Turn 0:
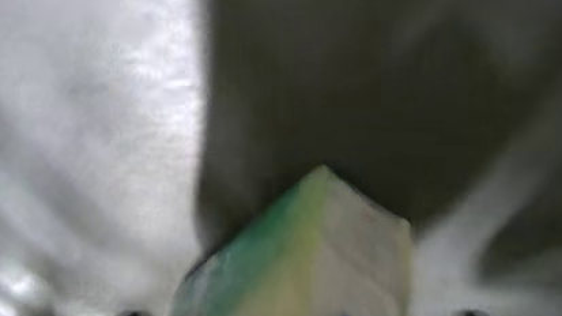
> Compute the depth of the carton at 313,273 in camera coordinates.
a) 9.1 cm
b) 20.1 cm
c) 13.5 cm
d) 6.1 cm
d
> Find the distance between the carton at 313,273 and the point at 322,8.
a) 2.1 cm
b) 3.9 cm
b
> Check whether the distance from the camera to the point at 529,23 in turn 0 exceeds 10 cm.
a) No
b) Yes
a
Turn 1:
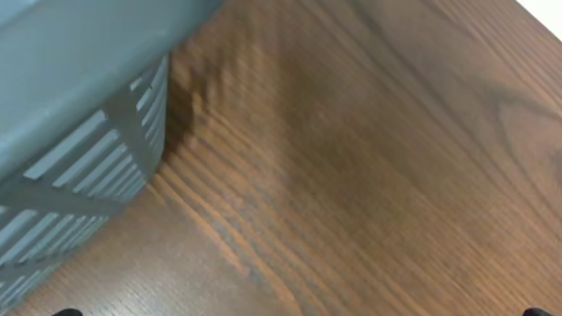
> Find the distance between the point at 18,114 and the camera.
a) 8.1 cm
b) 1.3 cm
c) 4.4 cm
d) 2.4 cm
a
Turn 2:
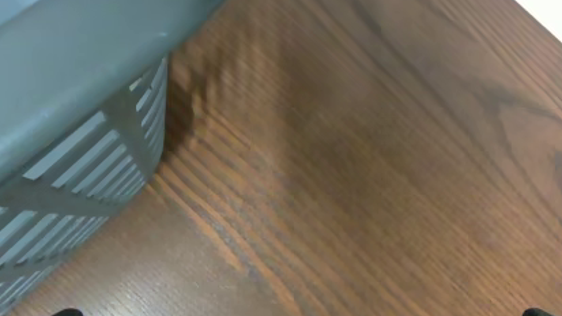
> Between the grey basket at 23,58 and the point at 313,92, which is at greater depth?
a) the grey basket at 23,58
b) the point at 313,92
b
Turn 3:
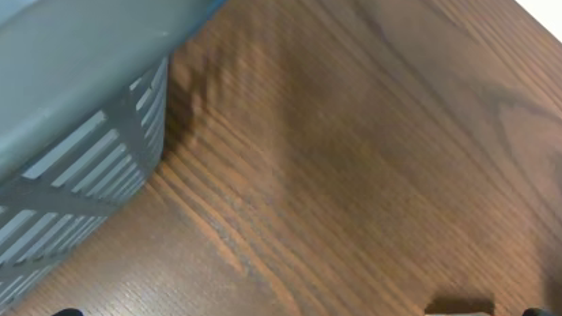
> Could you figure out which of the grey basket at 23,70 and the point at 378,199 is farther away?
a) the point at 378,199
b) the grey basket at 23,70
a
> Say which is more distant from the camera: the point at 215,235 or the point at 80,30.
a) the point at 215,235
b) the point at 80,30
a
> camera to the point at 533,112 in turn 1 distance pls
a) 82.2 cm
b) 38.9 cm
b
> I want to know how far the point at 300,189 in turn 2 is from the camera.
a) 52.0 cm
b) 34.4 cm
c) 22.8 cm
b
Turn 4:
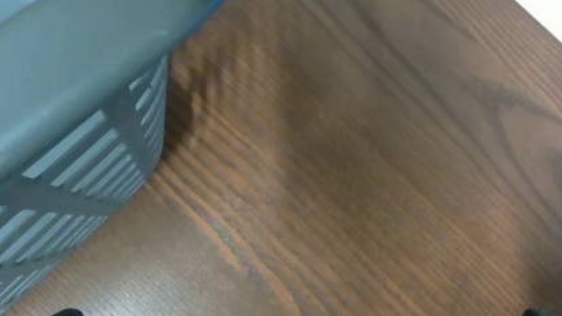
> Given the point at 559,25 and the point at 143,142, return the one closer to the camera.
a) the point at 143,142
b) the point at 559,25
a
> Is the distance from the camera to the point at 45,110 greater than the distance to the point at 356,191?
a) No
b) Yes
a
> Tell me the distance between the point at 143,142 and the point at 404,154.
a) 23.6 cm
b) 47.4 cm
a
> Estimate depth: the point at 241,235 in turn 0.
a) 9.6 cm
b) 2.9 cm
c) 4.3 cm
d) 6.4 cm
a
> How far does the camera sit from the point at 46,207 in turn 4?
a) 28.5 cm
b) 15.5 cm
b
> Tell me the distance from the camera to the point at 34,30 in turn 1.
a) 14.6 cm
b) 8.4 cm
b
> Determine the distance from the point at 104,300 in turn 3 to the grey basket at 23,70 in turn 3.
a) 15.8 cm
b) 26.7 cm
b
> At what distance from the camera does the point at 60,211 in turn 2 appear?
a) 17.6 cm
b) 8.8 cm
a
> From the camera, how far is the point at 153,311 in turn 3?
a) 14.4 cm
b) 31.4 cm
b
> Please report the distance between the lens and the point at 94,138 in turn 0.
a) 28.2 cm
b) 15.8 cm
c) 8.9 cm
c
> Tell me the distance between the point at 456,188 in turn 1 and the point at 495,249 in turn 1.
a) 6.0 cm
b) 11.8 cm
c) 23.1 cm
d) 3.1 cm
a
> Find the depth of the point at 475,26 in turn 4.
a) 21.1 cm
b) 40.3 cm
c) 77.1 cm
b
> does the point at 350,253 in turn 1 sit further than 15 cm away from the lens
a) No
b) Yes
b
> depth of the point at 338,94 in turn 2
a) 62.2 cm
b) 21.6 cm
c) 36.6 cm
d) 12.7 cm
c
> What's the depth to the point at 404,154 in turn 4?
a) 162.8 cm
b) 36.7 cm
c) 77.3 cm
b
